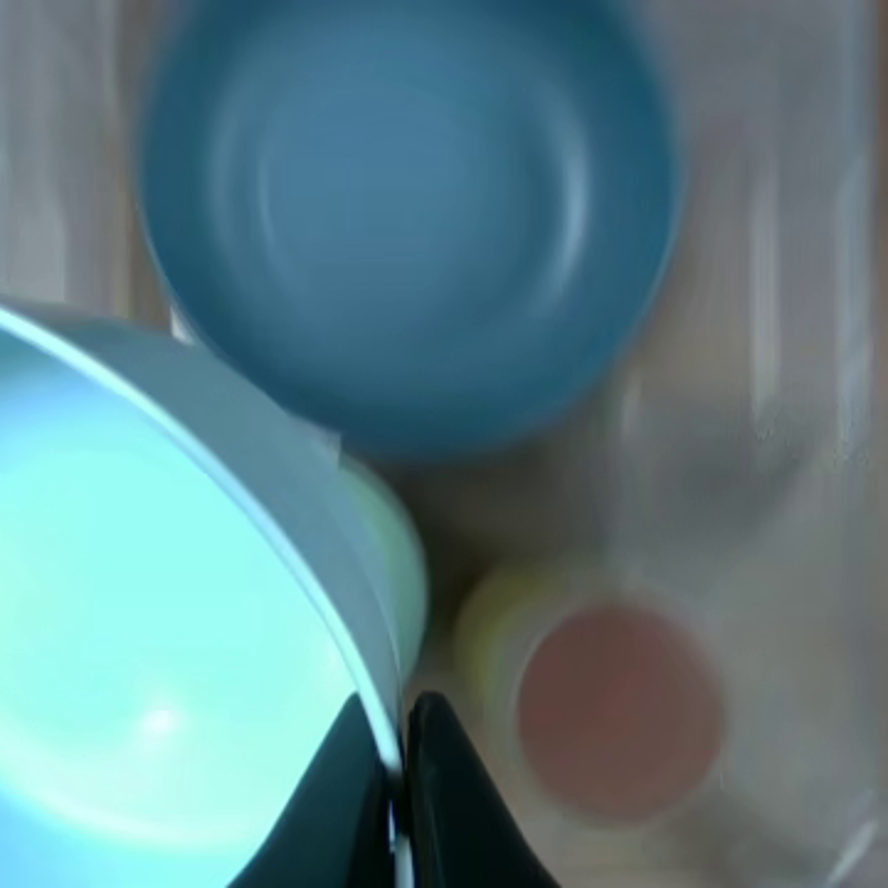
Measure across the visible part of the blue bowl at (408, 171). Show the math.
Actual size ≈ 20.7 cm
Edges: (149, 230), (674, 230)
Apparent size = 674 − 149 = 525 px
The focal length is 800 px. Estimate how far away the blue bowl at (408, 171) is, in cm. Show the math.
Distance = focal length × actual size ÷ apparent size = 800 × 20.7 ÷ 525 = 31.5 cm
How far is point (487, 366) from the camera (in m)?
0.342
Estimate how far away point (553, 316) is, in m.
0.345
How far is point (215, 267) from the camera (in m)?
0.327
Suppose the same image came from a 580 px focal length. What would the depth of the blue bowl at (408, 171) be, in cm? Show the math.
Distance = focal length × actual size ÷ apparent size = 580 × 20.7 ÷ 525 = 22.9 cm
